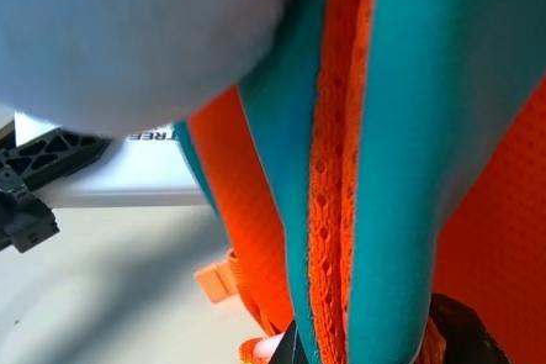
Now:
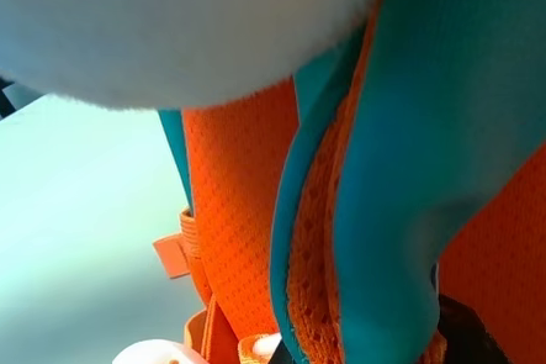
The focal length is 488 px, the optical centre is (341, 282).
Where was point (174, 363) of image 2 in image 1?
out of view
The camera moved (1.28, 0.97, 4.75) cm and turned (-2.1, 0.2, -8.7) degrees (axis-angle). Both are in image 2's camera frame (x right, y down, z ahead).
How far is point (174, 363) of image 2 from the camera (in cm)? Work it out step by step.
Match in image 1: out of view, so can't triangulate
Estimated depth ≈ 12.8 cm
